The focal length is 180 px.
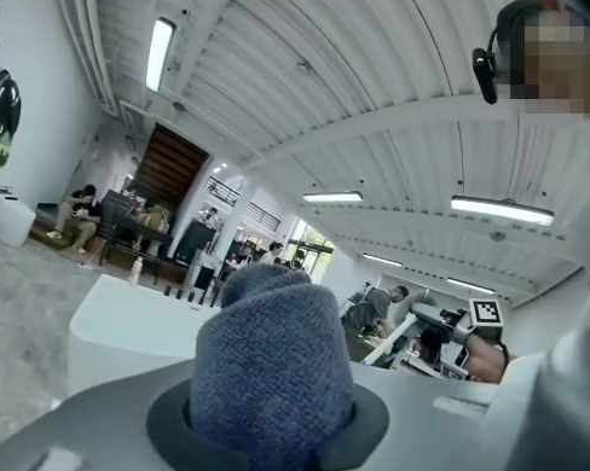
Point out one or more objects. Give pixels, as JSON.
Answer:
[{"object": "cloth", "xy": [272, 374]}]

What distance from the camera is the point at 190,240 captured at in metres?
3.186

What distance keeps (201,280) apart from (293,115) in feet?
9.439

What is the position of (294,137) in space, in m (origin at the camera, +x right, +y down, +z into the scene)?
(0.020, -1.414, 2.502)

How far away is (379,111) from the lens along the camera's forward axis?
5.229 feet

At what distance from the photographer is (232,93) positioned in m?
1.959

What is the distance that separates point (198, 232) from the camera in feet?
10.754

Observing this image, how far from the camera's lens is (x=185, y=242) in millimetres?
3146

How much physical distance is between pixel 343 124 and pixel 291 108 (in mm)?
652

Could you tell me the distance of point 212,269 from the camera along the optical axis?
2.917 meters

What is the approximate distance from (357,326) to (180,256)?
3.250 meters

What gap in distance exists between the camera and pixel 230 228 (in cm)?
345.4

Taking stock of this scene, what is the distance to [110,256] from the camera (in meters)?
2.008

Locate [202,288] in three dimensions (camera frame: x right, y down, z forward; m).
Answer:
(-1.603, 0.906, 2.816)
